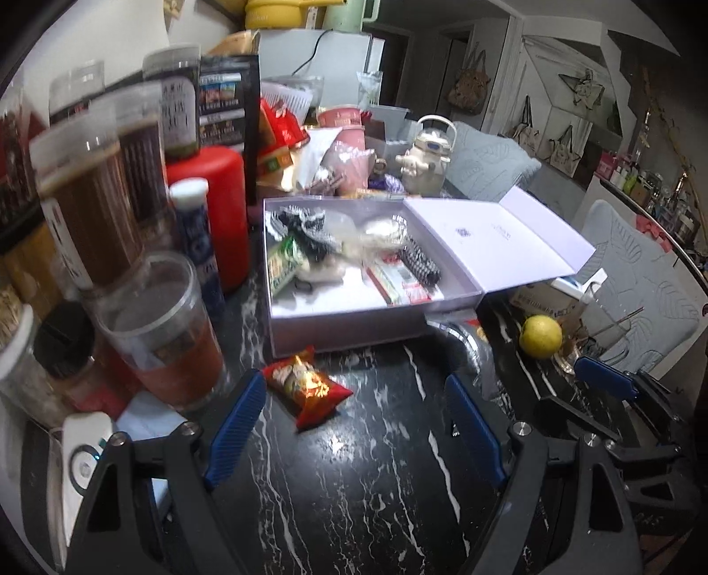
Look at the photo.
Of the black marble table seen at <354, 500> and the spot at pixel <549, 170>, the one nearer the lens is the black marble table seen at <354, 500>.
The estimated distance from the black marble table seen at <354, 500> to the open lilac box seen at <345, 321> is 15.2 cm.
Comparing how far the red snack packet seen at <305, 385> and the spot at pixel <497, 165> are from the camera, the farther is the spot at pixel <497, 165>.
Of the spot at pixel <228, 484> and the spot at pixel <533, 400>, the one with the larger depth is the spot at pixel <533, 400>.
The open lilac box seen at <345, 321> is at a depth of 23.6 cm.
